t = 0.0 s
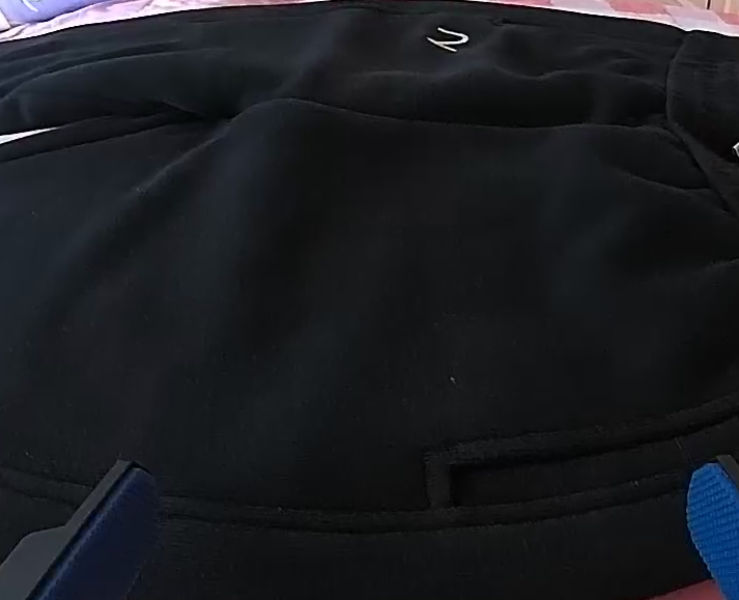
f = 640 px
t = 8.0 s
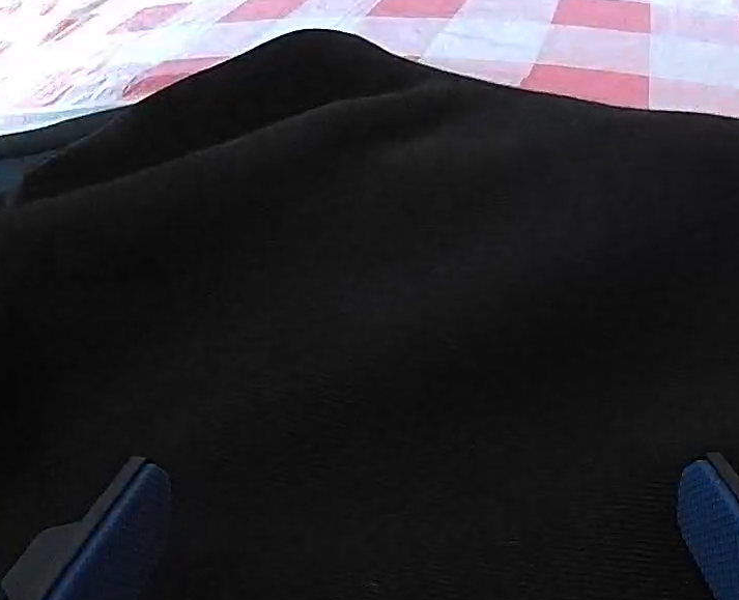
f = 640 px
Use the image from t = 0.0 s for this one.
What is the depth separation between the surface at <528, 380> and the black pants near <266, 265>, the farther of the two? about 0.050 m
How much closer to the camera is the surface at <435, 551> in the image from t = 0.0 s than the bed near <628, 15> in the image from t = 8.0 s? 0.169 m
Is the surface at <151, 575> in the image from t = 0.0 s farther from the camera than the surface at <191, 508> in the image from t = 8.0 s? yes
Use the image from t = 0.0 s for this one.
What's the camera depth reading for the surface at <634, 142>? about 0.258 m
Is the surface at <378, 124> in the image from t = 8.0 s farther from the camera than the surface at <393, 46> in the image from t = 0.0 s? no
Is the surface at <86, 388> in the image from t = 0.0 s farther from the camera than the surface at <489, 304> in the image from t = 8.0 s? yes
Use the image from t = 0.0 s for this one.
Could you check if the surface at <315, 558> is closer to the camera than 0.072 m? no
